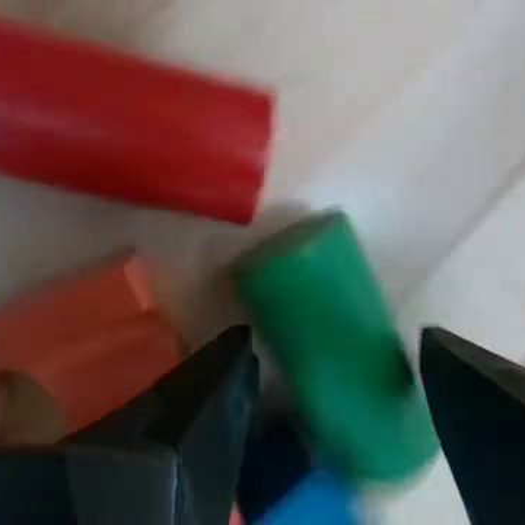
1. Suppose a toy car drives from the red cylinder @ column 45, row 108 straight to the photo's left side. Does it have to cross the middle of the photo?
No
2. If this photo were flipped upside down, would the green cylinder @ column 305, row 277 appear below the red cylinder @ column 45, row 108?
No
3. Using pixel coordinates with the origin at the top-left corner, does the red cylinder @ column 45, row 108 have a smaller x value than the green cylinder @ column 305, row 277?
Yes
